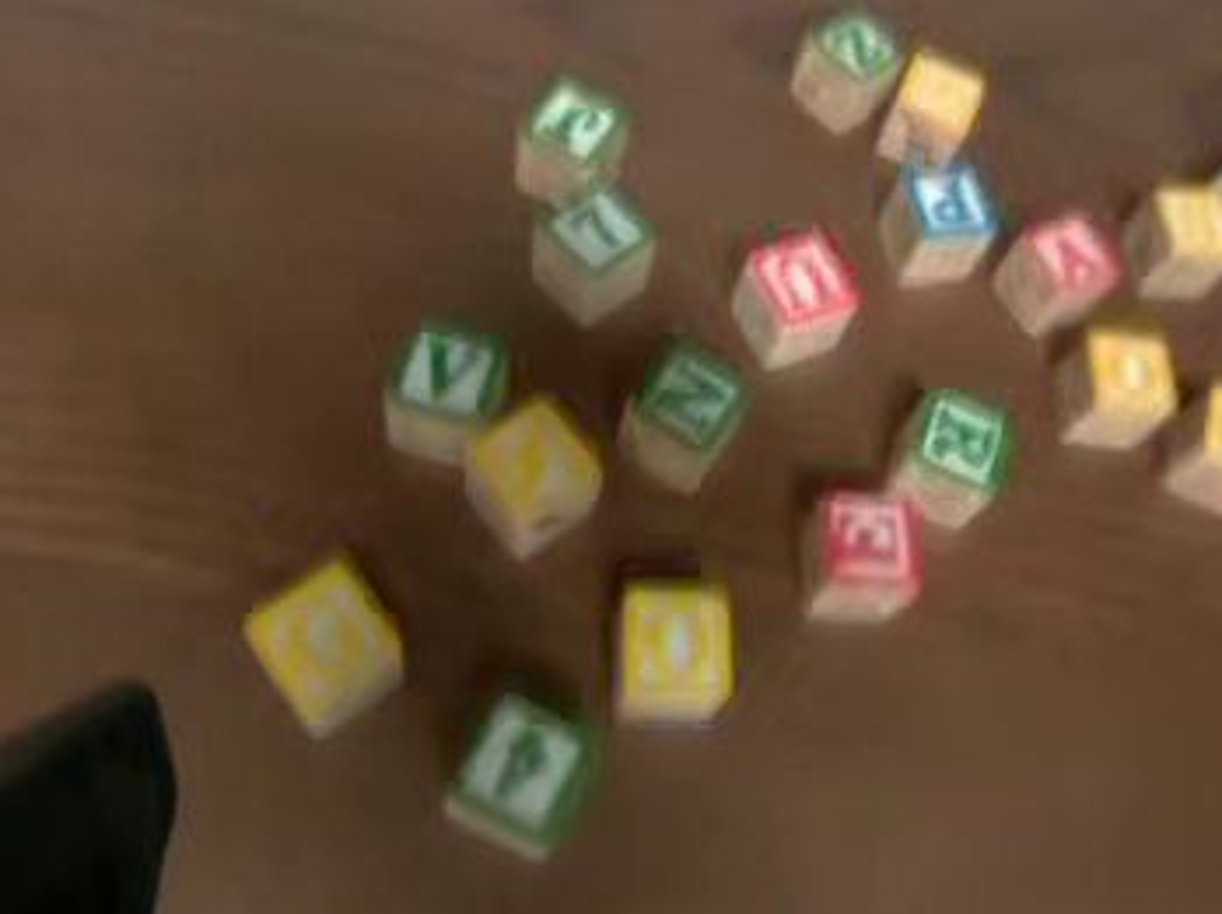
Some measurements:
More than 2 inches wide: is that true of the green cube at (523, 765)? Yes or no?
no
